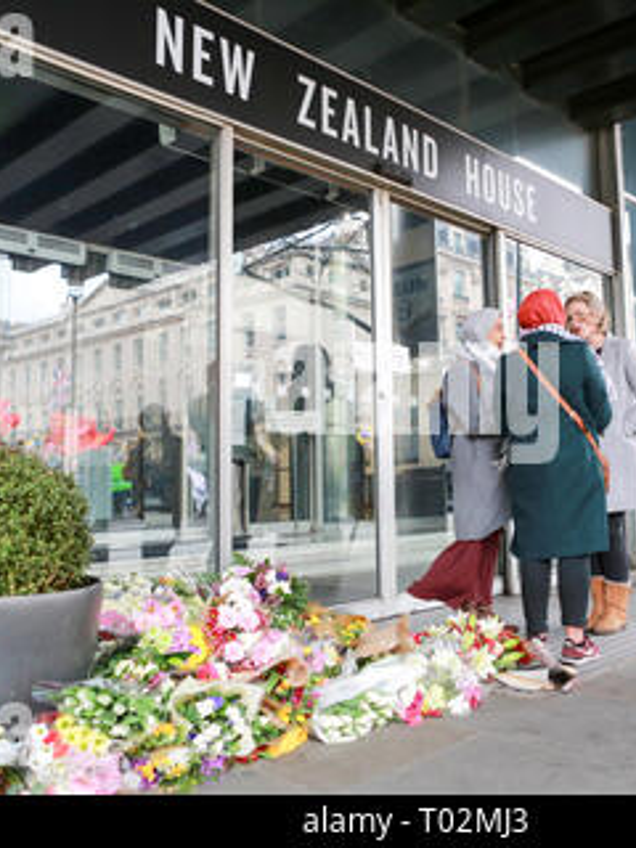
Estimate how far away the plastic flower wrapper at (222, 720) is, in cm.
179.9
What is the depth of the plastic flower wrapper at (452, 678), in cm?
223.8
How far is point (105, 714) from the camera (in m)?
1.684
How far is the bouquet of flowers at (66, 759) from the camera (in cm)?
156.2
